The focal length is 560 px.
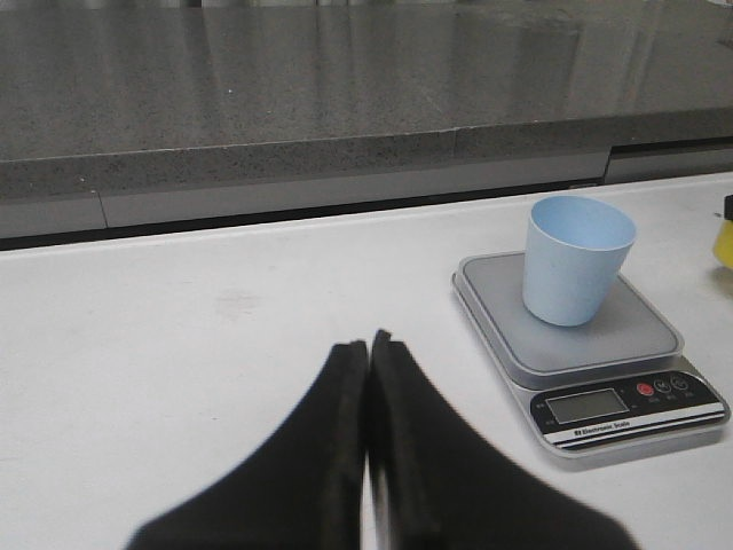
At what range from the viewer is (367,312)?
50.6cm

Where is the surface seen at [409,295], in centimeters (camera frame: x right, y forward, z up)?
(4.0, 52.8, -4.3)

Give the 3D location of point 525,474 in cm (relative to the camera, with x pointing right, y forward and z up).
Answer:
(1.9, 6.9, -2.7)

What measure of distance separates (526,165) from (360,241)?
23.3 cm

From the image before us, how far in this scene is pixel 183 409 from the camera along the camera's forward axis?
0.413 meters

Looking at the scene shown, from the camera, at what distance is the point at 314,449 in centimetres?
7.6

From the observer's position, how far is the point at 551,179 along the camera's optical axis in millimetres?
702

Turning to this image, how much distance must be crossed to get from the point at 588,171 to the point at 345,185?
1.028 feet

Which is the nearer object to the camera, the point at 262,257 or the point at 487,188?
the point at 262,257

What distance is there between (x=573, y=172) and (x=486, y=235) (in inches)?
6.92

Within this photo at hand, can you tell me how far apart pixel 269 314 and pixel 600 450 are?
28.3 cm

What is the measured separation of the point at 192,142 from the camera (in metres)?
0.562

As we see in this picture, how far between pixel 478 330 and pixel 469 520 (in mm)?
419

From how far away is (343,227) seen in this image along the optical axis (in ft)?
2.037

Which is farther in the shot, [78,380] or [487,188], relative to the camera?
[487,188]

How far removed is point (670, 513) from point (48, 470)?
0.400m

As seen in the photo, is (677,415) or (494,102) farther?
(494,102)

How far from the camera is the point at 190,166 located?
0.561 meters

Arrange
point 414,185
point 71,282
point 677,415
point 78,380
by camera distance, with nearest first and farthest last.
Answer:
point 677,415, point 78,380, point 71,282, point 414,185

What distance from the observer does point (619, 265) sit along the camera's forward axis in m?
0.404

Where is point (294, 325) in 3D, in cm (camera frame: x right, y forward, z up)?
(-6.3, 48.9, -6.7)

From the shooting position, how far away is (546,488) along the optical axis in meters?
0.066

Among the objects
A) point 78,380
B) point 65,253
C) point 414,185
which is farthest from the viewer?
point 414,185
